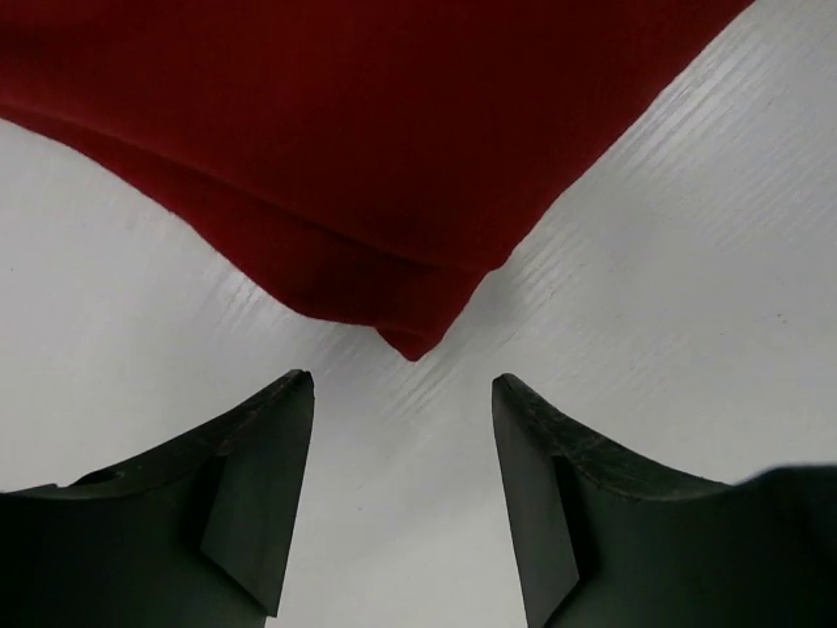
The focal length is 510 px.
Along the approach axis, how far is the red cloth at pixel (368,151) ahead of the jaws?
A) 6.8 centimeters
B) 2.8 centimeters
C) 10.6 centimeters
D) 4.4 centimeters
B
